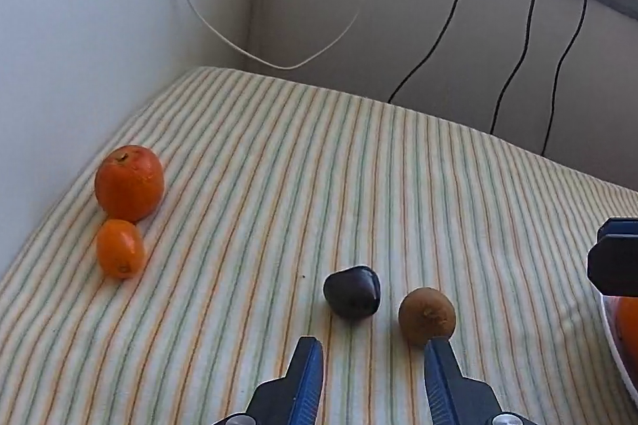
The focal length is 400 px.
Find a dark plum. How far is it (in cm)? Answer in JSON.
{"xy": [353, 291], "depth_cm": 16.9}
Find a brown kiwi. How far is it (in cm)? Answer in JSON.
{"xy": [426, 315], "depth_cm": 16.7}
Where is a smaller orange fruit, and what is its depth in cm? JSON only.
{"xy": [121, 249], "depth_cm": 15.2}
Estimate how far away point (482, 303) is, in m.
0.21
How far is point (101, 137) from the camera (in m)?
0.21
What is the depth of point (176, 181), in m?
0.21
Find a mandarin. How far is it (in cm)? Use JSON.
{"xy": [130, 183], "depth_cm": 16.8}
